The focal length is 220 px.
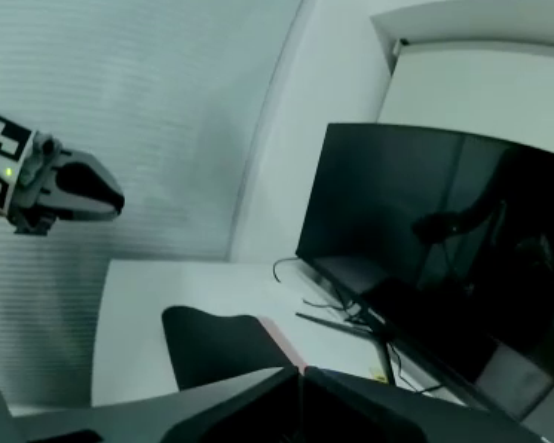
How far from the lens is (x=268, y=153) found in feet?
2.276

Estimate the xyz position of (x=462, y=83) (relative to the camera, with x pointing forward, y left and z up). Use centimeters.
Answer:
(52.8, -55.0, 46.0)

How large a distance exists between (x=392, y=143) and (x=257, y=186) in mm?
422

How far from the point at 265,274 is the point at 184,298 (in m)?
0.284

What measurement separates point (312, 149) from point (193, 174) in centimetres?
39.5

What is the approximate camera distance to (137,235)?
0.571 m

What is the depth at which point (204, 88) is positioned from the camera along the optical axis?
21.93 inches

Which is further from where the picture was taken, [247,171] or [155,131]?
[247,171]

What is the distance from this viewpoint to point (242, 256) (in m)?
0.744

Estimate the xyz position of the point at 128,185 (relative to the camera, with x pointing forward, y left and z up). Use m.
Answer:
(0.532, 0.372, 0.101)

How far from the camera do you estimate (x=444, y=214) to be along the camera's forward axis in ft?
0.956

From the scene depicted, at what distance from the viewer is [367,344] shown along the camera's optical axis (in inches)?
17.63

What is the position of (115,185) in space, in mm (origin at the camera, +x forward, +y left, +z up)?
(282, 219, 55)

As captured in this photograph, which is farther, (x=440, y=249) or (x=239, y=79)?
(x=239, y=79)

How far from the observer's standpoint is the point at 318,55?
669mm

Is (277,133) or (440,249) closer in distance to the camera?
(440,249)

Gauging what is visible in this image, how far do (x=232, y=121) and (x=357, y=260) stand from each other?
49.4cm

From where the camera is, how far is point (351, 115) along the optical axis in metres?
0.802

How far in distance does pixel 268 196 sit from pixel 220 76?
0.371 metres

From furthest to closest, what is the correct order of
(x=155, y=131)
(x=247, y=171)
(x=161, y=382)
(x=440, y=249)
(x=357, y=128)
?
(x=247, y=171), (x=155, y=131), (x=357, y=128), (x=440, y=249), (x=161, y=382)

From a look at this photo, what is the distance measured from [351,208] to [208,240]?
0.428m

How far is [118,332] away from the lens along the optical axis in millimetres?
323

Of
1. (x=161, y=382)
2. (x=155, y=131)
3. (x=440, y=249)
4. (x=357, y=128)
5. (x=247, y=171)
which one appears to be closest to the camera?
(x=161, y=382)
